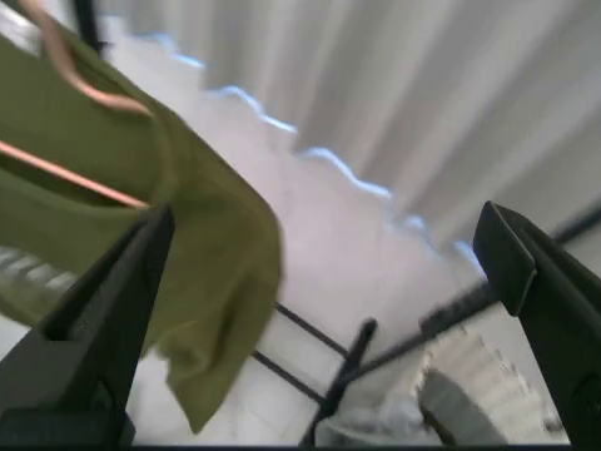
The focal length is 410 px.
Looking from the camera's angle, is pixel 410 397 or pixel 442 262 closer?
pixel 410 397

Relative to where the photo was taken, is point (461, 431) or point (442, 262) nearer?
point (461, 431)

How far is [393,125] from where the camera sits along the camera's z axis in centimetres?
121.2

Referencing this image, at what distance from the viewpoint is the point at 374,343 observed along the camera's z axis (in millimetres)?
1136

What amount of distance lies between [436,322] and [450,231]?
0.681 meters

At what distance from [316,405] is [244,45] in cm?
114.1

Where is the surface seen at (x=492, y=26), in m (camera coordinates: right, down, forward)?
(0.417, -0.431, 0.880)

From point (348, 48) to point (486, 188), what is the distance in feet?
1.785

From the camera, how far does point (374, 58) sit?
1.109 m

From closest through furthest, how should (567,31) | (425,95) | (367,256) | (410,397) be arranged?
(410,397) < (567,31) < (425,95) < (367,256)

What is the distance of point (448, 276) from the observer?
1335 mm

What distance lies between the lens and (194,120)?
1405 mm

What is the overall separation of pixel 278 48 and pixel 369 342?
3.056ft

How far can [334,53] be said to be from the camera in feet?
3.790

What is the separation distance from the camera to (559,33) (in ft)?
2.670

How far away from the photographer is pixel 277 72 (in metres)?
1.344

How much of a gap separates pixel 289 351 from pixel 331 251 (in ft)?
1.122

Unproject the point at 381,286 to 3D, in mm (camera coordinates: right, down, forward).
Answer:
(246, 185, 1244)

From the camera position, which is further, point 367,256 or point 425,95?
point 367,256

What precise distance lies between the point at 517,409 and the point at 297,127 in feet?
3.406

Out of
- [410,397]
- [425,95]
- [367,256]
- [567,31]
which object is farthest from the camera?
[367,256]

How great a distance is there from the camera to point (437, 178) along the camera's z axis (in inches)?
46.59

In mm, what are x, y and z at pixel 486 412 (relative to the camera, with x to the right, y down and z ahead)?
(359, 362, 783)
